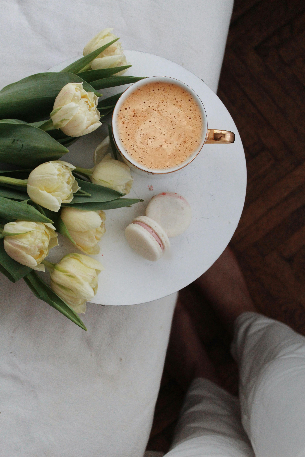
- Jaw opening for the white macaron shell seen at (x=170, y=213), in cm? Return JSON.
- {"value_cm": 4.6}
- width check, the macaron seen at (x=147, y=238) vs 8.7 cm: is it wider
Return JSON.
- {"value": false}
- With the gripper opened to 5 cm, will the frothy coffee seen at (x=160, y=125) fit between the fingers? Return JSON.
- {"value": false}
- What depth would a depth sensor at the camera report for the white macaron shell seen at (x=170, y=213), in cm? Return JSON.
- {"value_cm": 50.9}
